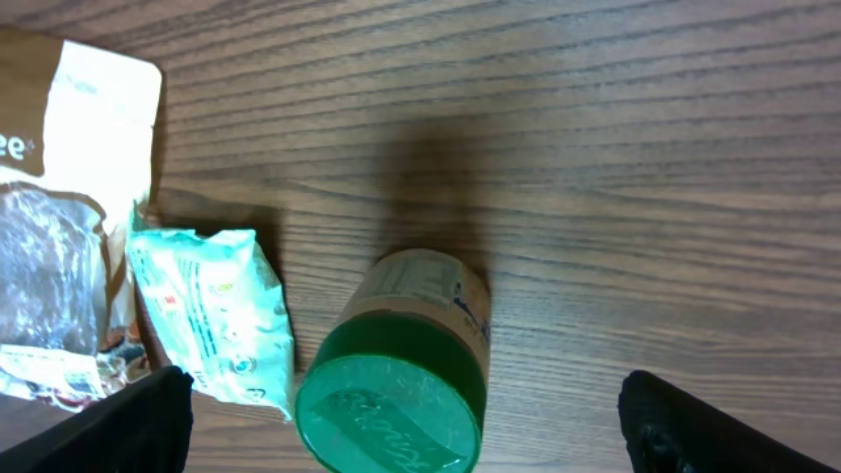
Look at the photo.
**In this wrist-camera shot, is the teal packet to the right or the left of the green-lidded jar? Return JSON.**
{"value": "left"}

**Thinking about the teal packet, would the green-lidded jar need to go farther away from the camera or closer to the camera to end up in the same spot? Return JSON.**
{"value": "farther"}

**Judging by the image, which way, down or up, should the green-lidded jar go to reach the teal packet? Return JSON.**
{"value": "up"}

